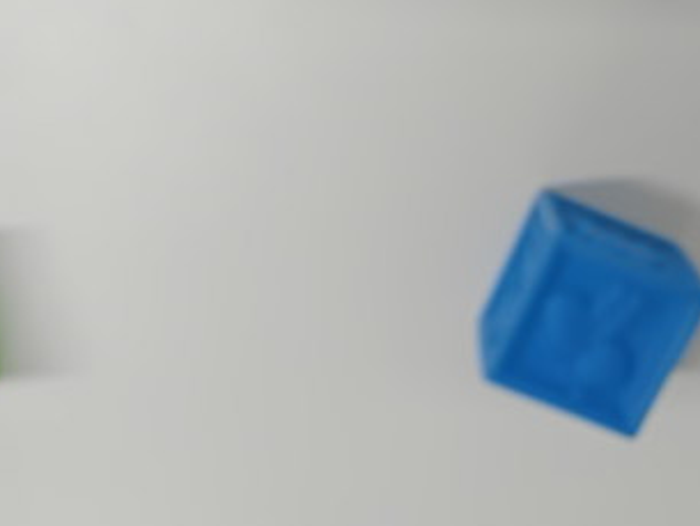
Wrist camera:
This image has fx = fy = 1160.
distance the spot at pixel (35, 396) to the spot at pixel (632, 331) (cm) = 21.1
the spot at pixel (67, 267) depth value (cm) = 40.9
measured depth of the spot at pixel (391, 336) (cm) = 40.8
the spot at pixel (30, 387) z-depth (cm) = 42.3
